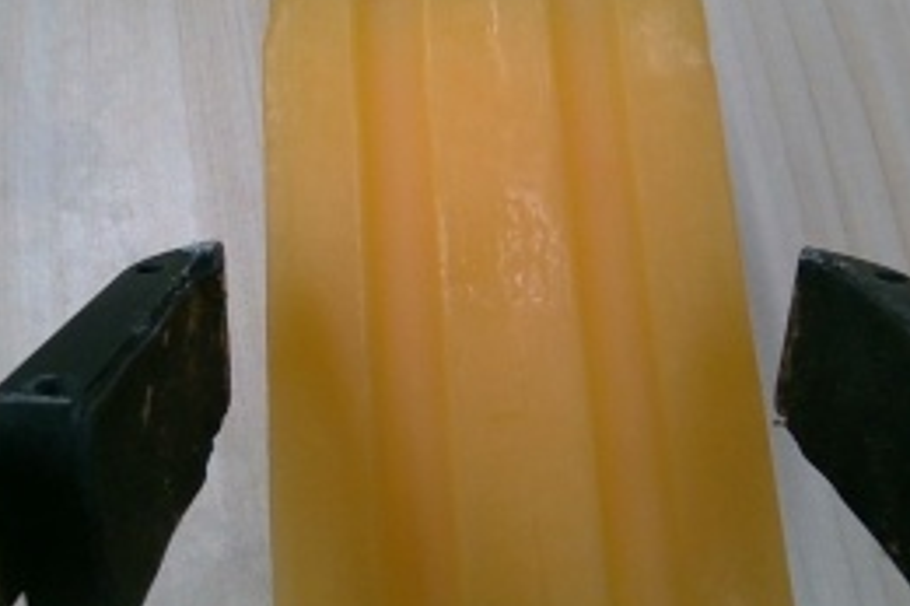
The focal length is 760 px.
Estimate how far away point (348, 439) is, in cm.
10.8
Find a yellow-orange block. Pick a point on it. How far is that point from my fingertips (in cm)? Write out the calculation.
Where the fingertips would meet: pixel (489, 275), depth: about 11.2 cm
Yellow-orange block: pixel (526, 488), depth: about 10.6 cm
Ahead = object depth - fingertip depth = 10.6 - 11.2 = -0.6 cm
Right of the fingertips: about 0.5 cm
Down from the fingertips: about 2.9 cm
Total distance = sqrt(ahead^2 + right^2 + down^2) = sqrt((-0.6)^2 + 0.5^2 + 2.9^2) = 3.0 cm
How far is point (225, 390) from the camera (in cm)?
9.7
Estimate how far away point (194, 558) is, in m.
0.18
